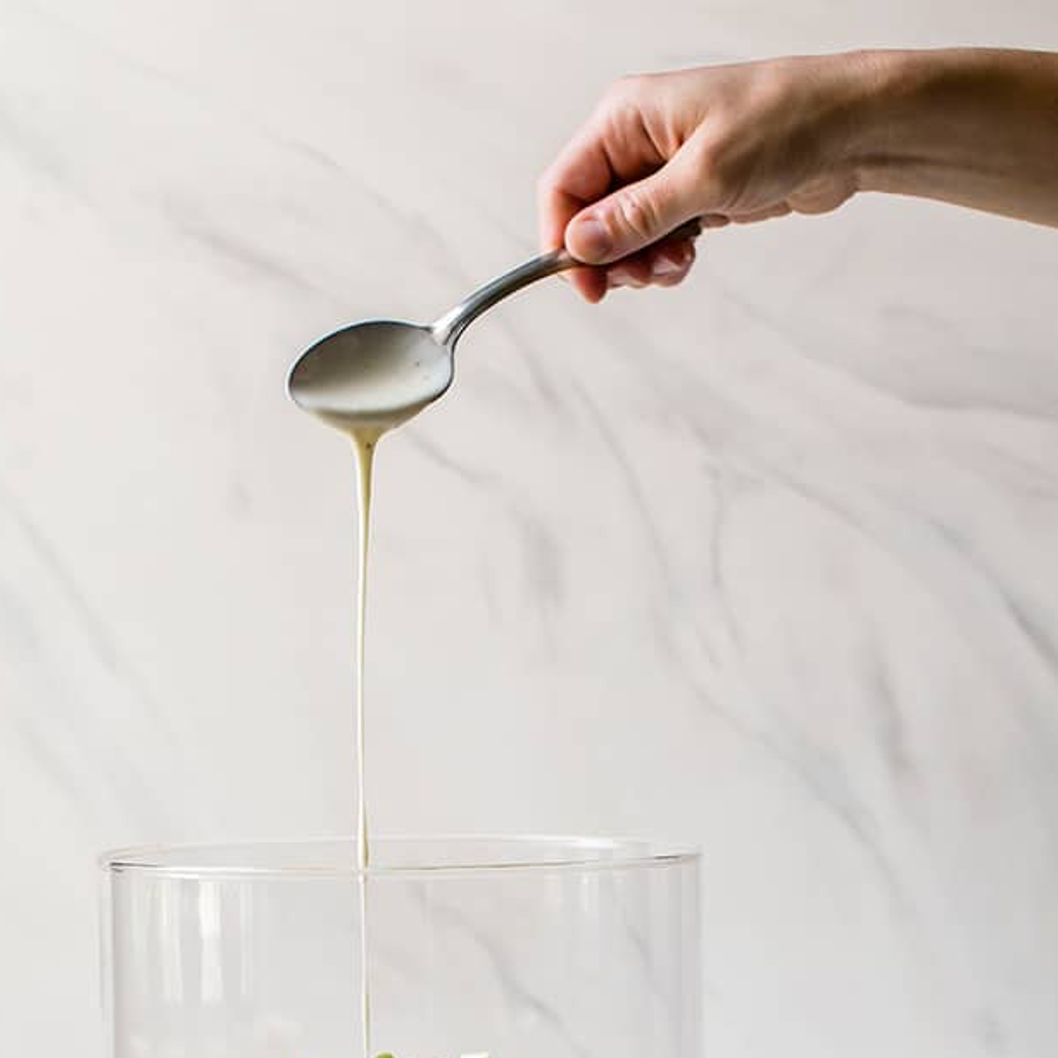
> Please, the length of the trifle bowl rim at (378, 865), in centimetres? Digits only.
22.5
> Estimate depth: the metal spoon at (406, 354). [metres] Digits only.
1.219
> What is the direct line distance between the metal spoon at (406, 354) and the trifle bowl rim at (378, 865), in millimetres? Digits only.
185
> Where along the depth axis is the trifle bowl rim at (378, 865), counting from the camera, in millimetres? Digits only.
1215
